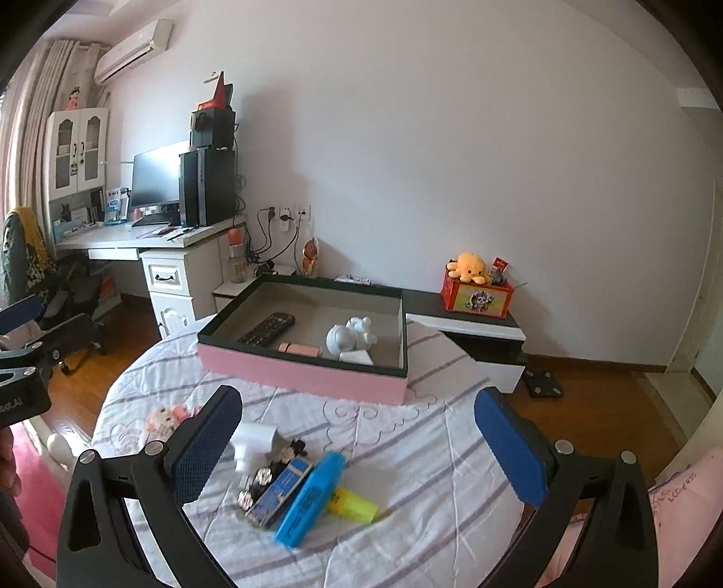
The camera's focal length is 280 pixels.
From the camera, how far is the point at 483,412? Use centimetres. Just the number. 9.4
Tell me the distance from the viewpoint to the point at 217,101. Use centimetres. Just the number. 89.9
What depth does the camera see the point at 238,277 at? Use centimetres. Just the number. 124.4
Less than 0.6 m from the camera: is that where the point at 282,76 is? nope
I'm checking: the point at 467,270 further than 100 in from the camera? nope
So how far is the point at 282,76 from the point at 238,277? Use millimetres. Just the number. 1074
